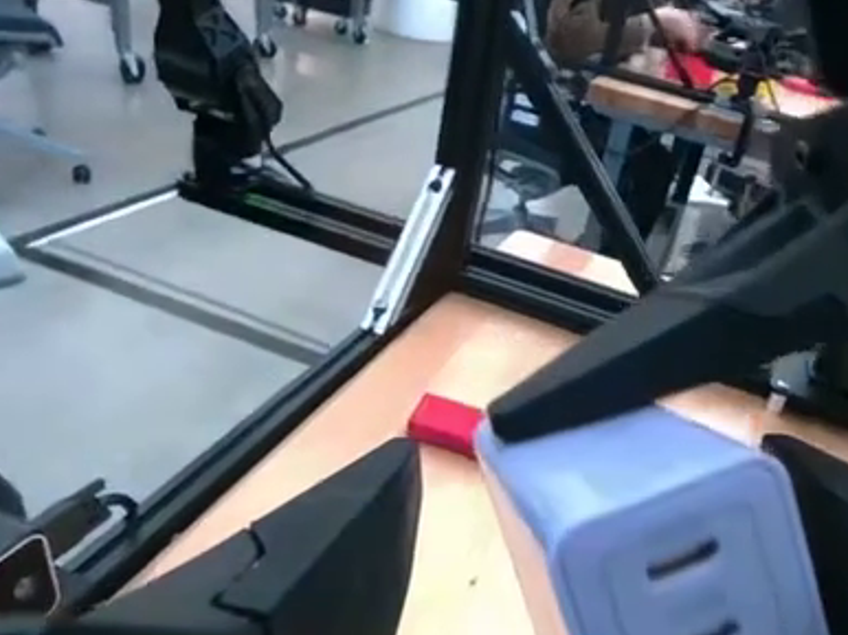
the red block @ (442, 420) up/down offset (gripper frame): down: 148mm
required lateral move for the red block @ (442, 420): left
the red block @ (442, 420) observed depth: 457mm
